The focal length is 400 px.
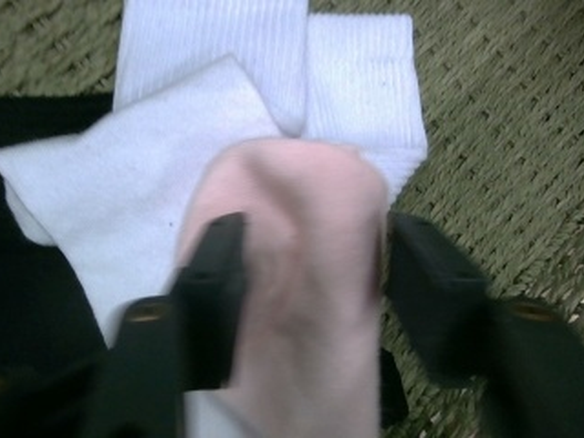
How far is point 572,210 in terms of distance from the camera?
19.4cm

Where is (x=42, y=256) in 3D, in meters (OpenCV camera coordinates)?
(-0.080, 0.012, 0.124)

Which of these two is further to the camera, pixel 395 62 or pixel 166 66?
pixel 395 62

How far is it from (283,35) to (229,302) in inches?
4.59

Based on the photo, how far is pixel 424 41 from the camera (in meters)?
0.18

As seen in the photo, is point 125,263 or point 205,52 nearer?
point 125,263

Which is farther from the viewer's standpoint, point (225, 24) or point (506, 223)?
point (506, 223)

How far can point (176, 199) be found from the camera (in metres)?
0.13

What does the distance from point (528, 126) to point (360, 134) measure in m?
0.09

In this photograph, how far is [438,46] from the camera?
0.18 meters

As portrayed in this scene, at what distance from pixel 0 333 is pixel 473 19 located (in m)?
0.23

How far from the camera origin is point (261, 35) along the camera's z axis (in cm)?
15.0

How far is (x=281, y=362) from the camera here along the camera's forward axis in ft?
0.29

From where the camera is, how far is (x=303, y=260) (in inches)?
3.39

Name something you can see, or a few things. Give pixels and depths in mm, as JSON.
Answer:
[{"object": "pale pink sock", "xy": [294, 274], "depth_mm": 88}]

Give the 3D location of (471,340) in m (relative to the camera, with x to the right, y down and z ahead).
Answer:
(0.033, 0.023, 0.074)

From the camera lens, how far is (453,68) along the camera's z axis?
7.30 inches

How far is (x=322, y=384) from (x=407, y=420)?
0.09m
